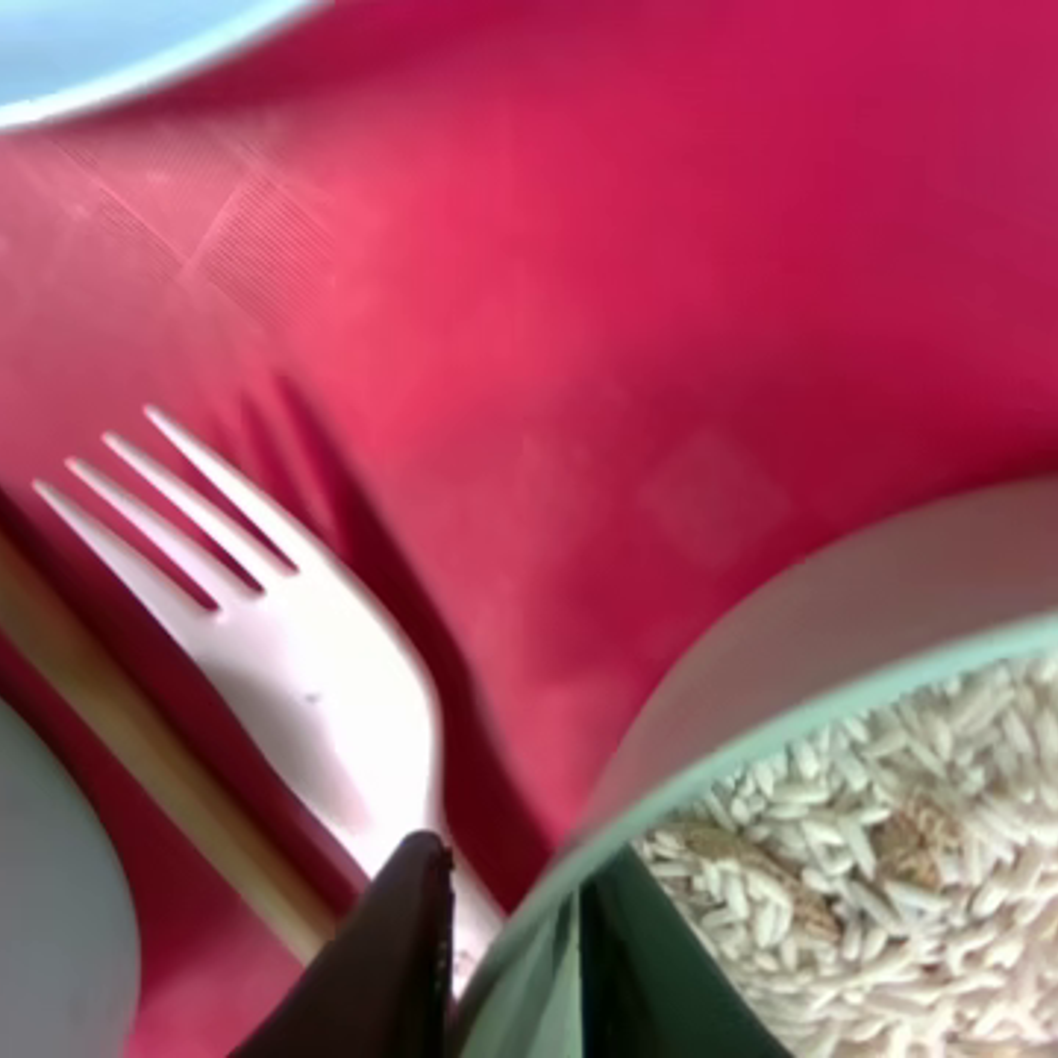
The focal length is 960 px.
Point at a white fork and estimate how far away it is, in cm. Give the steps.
Pixel: (298, 645)
Edge pixels: (114, 436), (443, 824)
Size in pixels = √((443 − 114)² + (824 − 436)²) = 509 px
Physical size ≈ 6.0 cm
Distance from the camera = focal length × physical size / size in pixels = 960 × 6.0 / 509 = 11.3 cm
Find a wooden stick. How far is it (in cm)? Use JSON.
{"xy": [16, 598], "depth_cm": 11.6}
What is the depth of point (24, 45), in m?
0.09
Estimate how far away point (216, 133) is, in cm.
9.5
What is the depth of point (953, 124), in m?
0.08
